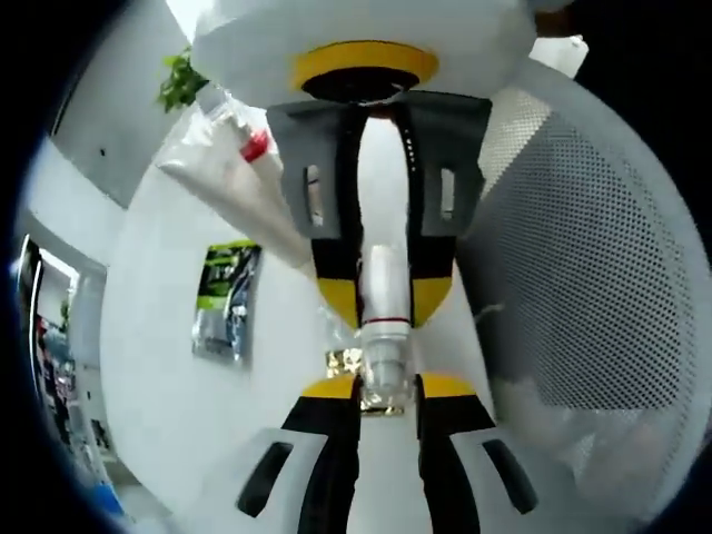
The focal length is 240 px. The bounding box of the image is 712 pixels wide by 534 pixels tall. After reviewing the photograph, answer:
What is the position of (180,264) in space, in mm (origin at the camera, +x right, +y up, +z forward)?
(-335, 17, 294)

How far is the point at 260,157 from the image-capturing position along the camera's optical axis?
140 mm

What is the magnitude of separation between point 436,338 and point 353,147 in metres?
0.160

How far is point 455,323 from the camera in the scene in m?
0.191

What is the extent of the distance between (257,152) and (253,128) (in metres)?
0.024

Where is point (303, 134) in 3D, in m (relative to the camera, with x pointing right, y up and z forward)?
(-0.029, 0.054, 0.076)

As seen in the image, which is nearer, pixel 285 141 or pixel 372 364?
pixel 285 141

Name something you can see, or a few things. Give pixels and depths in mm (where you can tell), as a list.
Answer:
- pale tube (228,167): 109 mm
- slim white bottle (386,292): 141 mm
- green plant (178,77)

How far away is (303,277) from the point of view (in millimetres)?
235

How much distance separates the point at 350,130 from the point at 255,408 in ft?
0.855

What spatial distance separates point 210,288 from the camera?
0.836 feet

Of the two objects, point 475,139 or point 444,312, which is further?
point 444,312

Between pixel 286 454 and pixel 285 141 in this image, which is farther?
pixel 285 141

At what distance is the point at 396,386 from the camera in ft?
0.346

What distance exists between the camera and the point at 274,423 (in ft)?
0.618

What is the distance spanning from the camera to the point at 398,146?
0.273 m

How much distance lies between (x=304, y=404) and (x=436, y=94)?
0.119 metres

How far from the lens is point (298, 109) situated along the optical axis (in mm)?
67
